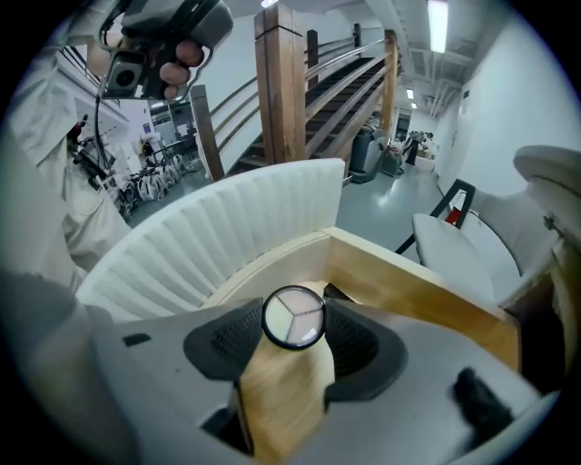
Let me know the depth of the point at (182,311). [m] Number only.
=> 0.075
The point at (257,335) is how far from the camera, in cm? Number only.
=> 9.4
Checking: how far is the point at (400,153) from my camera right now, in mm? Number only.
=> 1721
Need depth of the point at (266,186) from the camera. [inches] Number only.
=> 3.6
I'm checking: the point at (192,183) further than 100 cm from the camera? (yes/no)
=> Yes
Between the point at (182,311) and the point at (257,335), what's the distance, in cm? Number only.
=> 6.1
